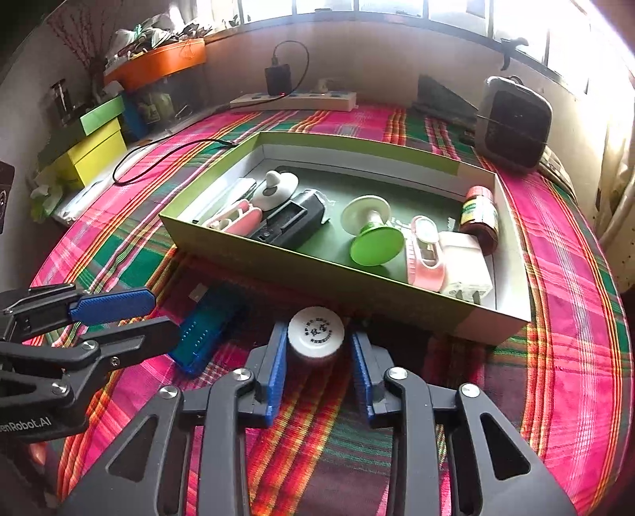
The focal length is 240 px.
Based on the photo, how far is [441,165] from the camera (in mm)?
183

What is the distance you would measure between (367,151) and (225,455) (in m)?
0.233

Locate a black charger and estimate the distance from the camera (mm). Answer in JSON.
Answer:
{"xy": [293, 224], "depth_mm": 152}

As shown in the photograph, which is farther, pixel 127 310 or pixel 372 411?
pixel 127 310

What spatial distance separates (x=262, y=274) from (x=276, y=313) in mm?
25

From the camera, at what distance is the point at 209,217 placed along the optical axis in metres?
0.192

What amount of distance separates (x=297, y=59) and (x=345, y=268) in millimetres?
541

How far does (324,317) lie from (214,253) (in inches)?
3.38

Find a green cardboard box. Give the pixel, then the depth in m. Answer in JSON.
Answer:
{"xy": [278, 265], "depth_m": 0.131}

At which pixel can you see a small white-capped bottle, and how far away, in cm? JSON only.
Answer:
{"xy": [316, 335], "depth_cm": 11.0}

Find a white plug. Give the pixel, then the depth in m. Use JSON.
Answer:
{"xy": [466, 261], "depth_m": 0.127}

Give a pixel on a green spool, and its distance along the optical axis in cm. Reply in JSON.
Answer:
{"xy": [371, 234], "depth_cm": 12.9}

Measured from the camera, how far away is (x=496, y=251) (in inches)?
5.77

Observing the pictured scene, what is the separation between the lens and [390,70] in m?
0.361

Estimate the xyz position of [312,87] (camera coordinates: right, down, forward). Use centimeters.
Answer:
(-0.7, -39.2, 42.8)

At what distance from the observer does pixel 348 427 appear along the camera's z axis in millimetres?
98

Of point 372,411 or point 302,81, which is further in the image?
point 302,81

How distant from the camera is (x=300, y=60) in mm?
395

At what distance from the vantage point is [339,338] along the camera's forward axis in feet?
0.357

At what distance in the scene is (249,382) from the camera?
2.95 inches

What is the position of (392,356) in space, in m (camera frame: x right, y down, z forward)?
(0.040, 0.047, 0.119)

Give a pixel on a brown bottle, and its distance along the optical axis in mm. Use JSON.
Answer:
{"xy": [480, 218], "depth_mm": 135}

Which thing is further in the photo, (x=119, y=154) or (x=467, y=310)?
(x=119, y=154)
